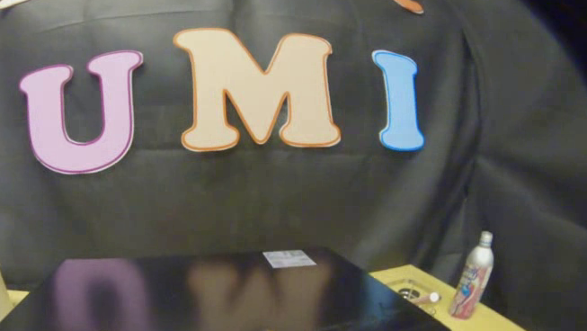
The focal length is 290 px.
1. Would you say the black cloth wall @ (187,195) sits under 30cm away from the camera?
No.
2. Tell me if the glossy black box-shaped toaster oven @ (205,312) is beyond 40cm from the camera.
No.
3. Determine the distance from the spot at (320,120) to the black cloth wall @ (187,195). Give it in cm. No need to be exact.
Roughly 35cm.
